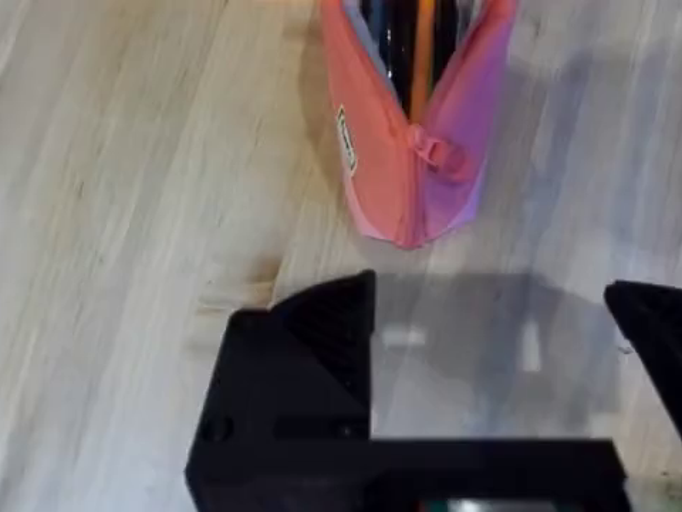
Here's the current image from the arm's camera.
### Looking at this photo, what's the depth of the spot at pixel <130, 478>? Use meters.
0.330 m

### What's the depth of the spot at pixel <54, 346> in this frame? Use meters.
0.349 m

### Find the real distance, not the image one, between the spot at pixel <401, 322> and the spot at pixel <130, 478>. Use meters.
0.195 m

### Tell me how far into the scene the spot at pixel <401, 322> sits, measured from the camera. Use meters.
0.324 m

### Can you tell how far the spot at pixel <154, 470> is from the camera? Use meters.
0.329 m

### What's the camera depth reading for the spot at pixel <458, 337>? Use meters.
0.319 m

